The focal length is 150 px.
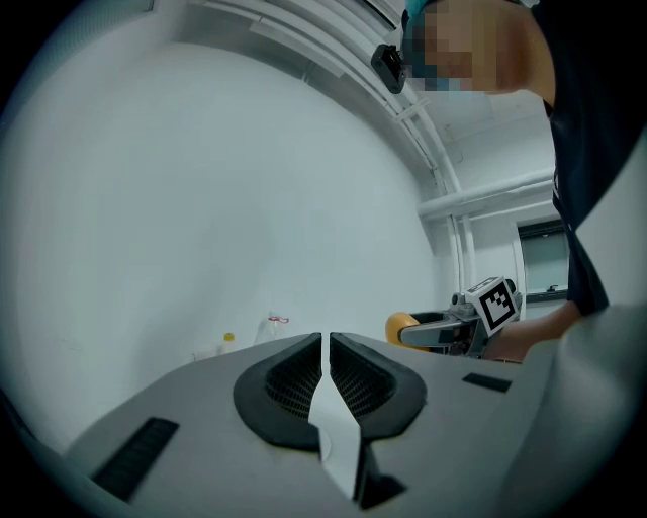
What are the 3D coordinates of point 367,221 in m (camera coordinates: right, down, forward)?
(0.277, -0.241, 0.972)

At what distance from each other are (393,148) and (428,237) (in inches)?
50.24

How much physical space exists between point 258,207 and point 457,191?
6.612 feet

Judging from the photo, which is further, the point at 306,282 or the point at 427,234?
the point at 427,234

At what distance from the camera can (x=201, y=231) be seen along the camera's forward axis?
0.408m

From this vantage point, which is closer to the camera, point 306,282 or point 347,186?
point 306,282

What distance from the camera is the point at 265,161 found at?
0.580m

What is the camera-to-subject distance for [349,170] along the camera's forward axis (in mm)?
945

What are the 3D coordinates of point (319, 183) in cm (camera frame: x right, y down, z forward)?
(-2.9, -39.2, 75.8)

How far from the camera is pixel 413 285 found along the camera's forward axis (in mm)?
1303

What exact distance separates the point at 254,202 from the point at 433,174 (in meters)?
2.422

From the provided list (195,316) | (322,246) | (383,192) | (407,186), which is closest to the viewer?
(195,316)

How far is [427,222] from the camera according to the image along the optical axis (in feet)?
6.306

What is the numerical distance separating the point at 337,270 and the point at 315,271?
127 mm

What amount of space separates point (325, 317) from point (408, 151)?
8.990 feet

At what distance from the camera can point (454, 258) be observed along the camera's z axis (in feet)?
5.019

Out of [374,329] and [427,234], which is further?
[427,234]

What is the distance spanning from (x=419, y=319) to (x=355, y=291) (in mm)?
541

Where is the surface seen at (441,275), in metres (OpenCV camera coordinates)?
(1.576, 0.248, 1.776)

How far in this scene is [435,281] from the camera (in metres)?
1.818

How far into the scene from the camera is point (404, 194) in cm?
151.6

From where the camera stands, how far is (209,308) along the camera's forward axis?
39.3 cm

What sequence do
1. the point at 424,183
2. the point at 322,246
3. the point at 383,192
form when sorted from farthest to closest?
1. the point at 424,183
2. the point at 383,192
3. the point at 322,246
